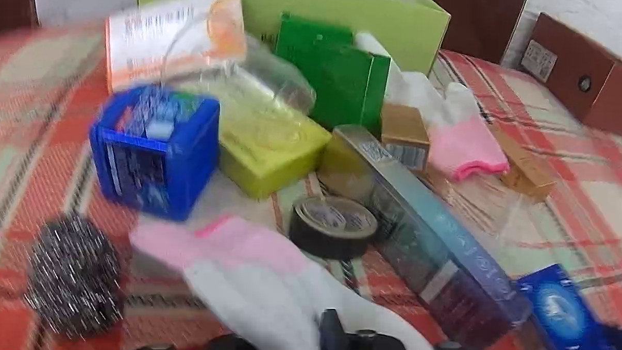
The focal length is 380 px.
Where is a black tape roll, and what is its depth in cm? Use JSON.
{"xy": [333, 222], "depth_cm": 19.5}
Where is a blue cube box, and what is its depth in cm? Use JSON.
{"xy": [154, 150], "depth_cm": 16.3}
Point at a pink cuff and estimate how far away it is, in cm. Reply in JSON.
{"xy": [254, 247], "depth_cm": 16.7}
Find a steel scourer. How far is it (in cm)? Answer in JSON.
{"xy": [72, 279], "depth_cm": 12.3}
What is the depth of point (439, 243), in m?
0.175
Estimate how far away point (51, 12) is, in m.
0.355
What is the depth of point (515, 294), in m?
0.160
